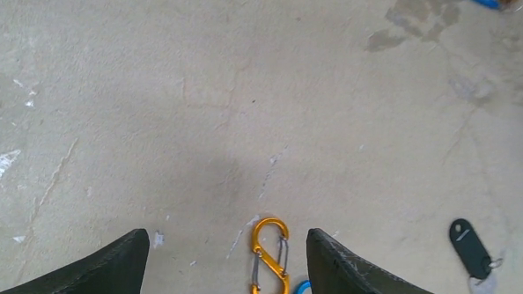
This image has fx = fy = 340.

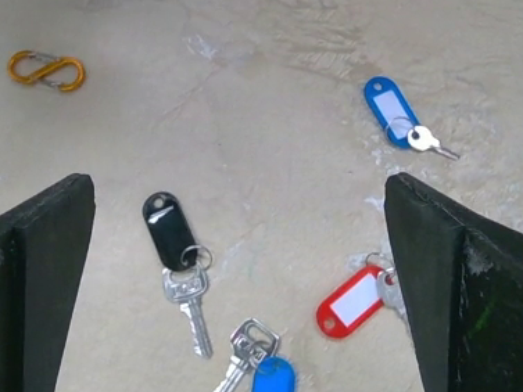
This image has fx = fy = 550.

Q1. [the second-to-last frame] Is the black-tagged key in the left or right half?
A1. Right.

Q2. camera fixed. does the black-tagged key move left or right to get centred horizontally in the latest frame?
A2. Right.

